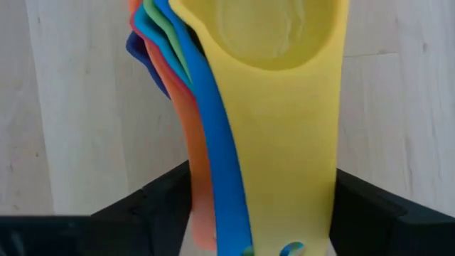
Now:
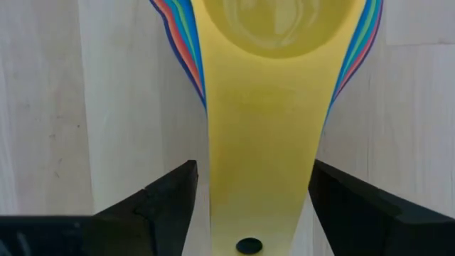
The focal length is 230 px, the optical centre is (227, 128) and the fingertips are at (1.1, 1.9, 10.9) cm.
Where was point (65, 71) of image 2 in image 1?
[20, 101]
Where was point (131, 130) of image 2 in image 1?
[93, 153]
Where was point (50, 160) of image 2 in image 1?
[8, 193]
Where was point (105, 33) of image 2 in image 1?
[61, 61]
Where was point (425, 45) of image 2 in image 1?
[365, 56]
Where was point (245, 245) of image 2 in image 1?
out of view
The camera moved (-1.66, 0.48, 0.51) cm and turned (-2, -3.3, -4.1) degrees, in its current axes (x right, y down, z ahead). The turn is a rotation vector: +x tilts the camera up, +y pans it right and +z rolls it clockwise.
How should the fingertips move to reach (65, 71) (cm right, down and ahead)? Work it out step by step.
In image 1: (20, 101)
Lens distortion: small
Without the rotation = (20, 101) rotated by (2, 3.3, 4.1) degrees = (44, 81)
Shift in x = 44 - 65 = -21 px
Pixels from centre = 44 - 227 = -183 px
Depth = (focal length · move right - pixels from centre · move ahead) / shift = (230 · (-1.66) - (-183) · 0.51) / (-21) = (-381.8 - (-93.33)) / (-21) = -288.47 / (-21) = 13.7 cm
Right of the camera ≈ -9.8 cm
Down from the camera ≈ -3.5 cm
From the fingertips = (right, down, depth) - fingertips = (-9.8, -3.5, 13.7) - (1.1, 1.9, 10.9) = (-10.9, -5.4, 2.8) cm
Would closing now pinch that exact spot? no
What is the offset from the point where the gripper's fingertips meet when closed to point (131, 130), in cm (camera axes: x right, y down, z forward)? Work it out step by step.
In image 1: (93, 153)
Lens distortion: small
Without the rotation = (93, 153) rotated by (2, 3.3, 4.1) degrees = (109, 135)
Shift in x = 109 - 131 = -22 px
Pixels from centre = 109 - 227 = -118 px
Depth = (focal length · move right - pixels from centre · move ahead) / shift = (230 · (-1.66) - (-118) · 0.51) / (-22) = (-381.8 - (-60.18)) / (-22) = -321.62 / (-22) = 14.6 cm
Right of the camera = (x - centre x) · depth / focal length = (131 - 227) · 14.6 / 230 = -6.1 cm
Down from the camera = (y - centre y) · depth / focal length = (130 - 128) · 14.6 / 230 = 0.1 cm
From the fingertips = (right, down, depth) - fingertips = (-6.1, 0.1, 14.6) - (1.1, 1.9, 10.9) = (-7.2, -1.8, 3.7) cm
Would closing now pinch that exact spot? no
